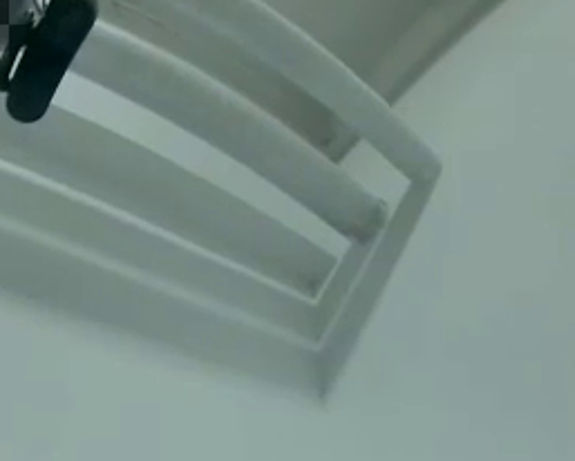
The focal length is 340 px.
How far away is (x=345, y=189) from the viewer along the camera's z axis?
0.820 meters

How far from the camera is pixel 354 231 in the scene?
0.881 metres

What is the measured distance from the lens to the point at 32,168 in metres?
0.630

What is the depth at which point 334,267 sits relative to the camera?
0.937 m

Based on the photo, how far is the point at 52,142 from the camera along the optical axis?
2.102 ft

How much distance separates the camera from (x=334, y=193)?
810 millimetres

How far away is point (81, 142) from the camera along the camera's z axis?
66.3cm

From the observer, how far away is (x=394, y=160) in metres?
0.780
